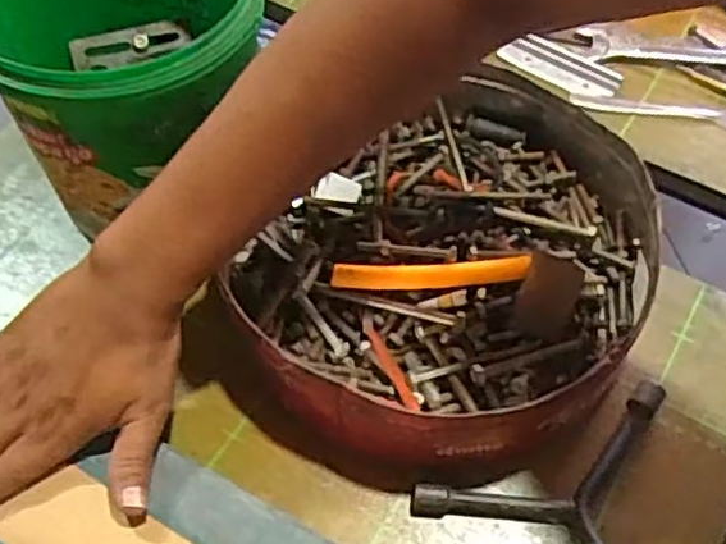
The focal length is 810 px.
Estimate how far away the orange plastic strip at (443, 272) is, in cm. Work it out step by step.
Endpoints: (329, 281), (529, 269)
Physical size ≈ 12.3 cm
Apparent size = sqrt((529 - 329)^2 + (281 - 269)^2) = 200 px
Depth = focal length * physical size / apparent size = 810 * 12.3 / 200 = 49.8 cm
